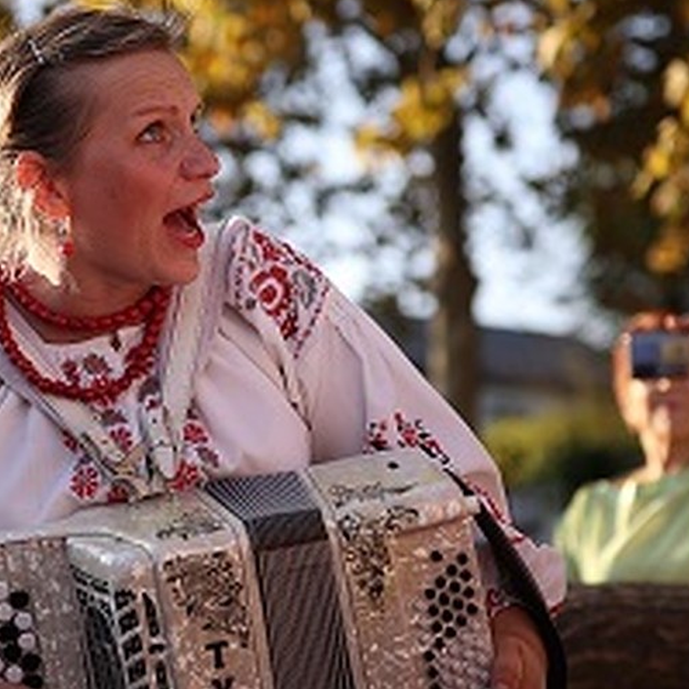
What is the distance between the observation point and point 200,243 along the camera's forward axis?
146 inches

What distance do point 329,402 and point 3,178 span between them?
528mm

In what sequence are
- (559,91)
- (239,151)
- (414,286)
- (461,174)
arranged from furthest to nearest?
(414,286) > (239,151) > (461,174) > (559,91)

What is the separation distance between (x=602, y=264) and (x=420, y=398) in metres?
29.1

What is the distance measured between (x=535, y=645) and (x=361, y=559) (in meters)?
0.32

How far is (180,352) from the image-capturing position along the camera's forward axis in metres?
3.68

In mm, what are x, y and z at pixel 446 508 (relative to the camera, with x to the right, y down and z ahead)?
(122, 196, 3426)

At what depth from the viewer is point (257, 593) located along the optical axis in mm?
3353

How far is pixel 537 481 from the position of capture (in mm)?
44431

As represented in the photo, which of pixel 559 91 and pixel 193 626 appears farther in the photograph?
pixel 559 91

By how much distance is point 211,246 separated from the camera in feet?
12.5

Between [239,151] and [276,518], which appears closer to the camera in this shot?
[276,518]

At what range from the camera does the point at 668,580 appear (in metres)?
6.92

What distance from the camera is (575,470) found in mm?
41880

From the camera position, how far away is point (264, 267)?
12.4 ft

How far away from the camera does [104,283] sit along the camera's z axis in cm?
372

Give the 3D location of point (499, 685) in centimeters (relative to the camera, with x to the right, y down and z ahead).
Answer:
(19, 41, 349)

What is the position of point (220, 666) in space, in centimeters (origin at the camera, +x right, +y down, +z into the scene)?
(-14, 37, 332)

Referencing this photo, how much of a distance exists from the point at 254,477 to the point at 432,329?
35.8 feet

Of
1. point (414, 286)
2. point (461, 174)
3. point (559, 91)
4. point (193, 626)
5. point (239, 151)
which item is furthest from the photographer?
point (414, 286)

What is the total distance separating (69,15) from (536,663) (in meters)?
1.06

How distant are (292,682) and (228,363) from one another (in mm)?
509

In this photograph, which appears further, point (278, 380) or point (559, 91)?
point (559, 91)
